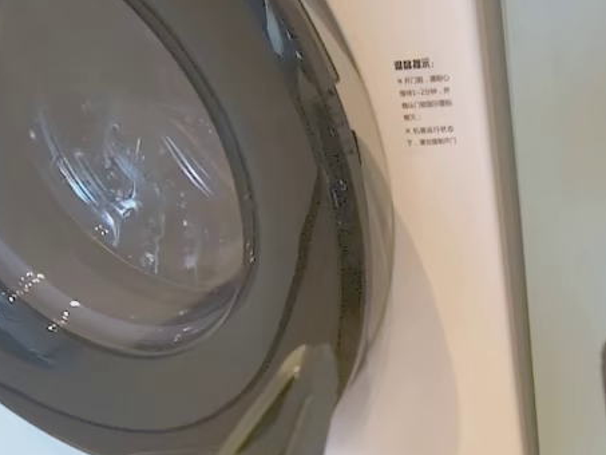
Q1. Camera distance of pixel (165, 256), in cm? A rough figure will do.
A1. Approximately 53 centimetres.

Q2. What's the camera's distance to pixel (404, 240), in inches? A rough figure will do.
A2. Approximately 16 inches.

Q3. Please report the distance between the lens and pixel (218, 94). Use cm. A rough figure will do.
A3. Approximately 39 centimetres.

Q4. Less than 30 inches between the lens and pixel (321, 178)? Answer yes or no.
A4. Yes.

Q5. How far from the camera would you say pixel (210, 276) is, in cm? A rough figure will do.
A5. Approximately 50 centimetres.

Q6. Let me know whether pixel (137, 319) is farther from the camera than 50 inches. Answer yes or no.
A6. No.

